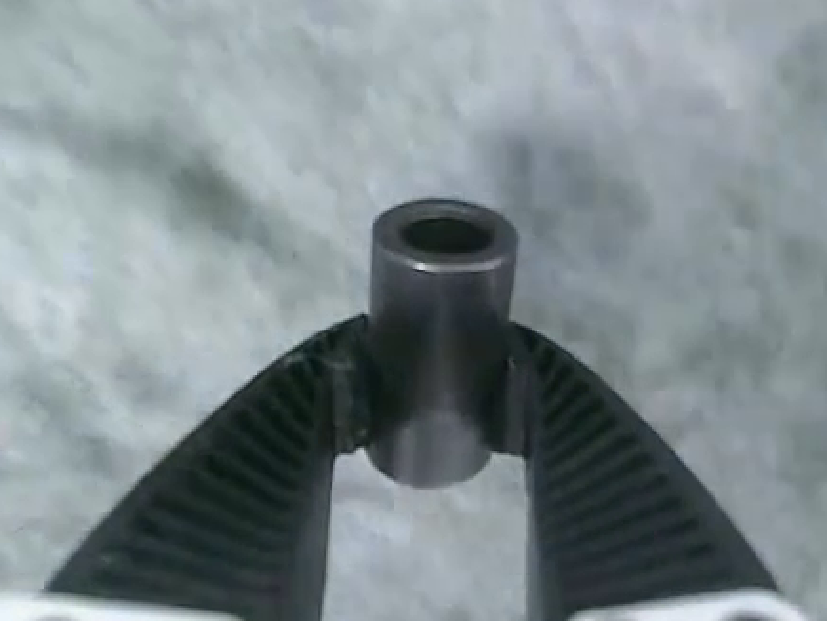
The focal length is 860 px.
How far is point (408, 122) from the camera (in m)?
0.14
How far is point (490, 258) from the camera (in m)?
0.11
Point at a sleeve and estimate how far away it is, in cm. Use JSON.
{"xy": [443, 275], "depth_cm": 10.6}
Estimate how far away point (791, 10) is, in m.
0.14
